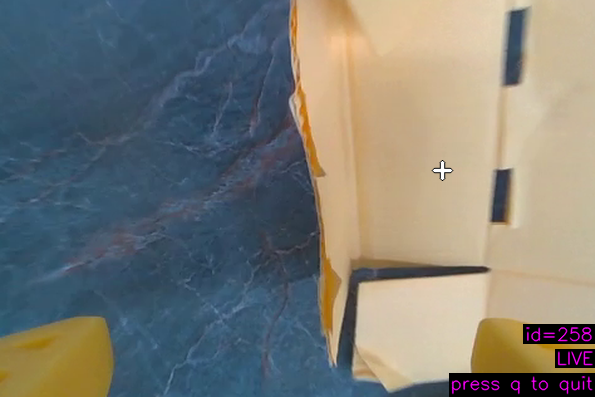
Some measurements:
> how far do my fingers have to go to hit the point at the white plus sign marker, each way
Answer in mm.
43 right / 8 up / 57 forward
